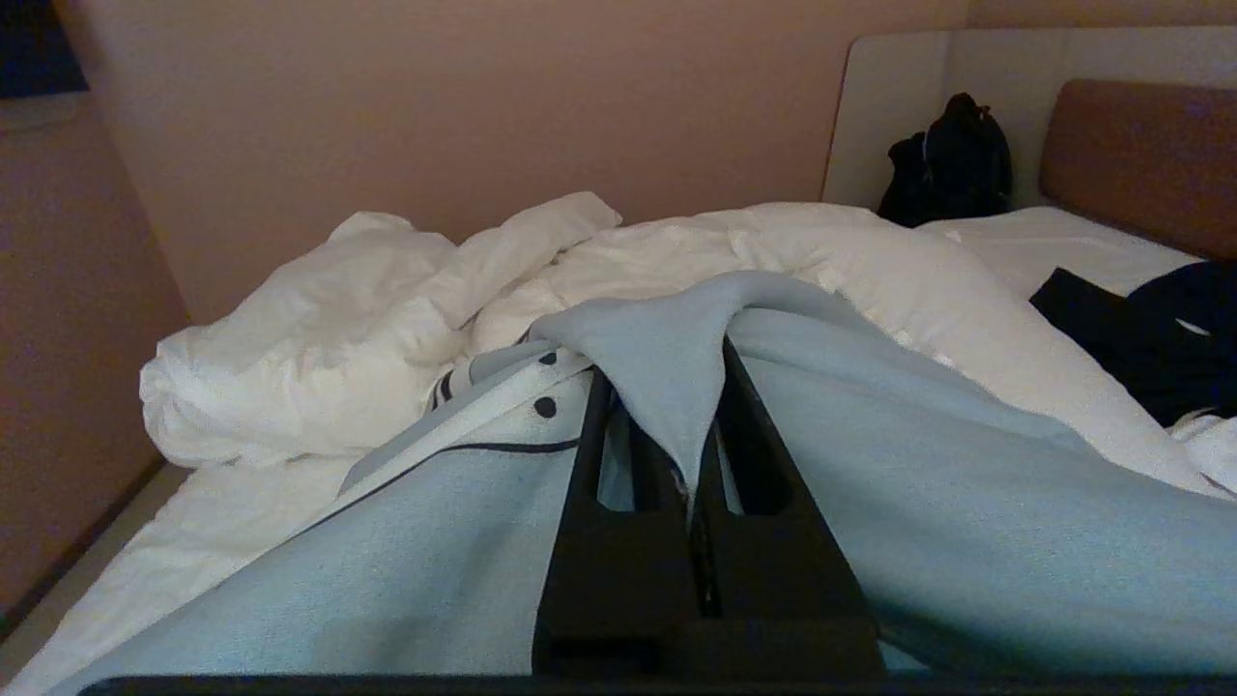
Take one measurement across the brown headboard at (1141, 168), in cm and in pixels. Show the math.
Real size ≈ 32.7 cm
Opposite edges: (1137, 233), (1147, 84)
Size in the image = √((1147 − 1137)² + (233 − 84)²) = 149 px
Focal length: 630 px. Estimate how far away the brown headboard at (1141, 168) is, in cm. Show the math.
Distance = focal length × real size / size in the image = 630 × 32.7 / 149 = 138.3 cm
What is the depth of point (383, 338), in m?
1.02
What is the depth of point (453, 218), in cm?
216.7
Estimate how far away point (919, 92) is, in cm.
211.5
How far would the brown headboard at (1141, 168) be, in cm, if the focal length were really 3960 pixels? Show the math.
Distance = focal length × real size / size in the image = 3960 × 32.7 / 149 = 869.1 cm
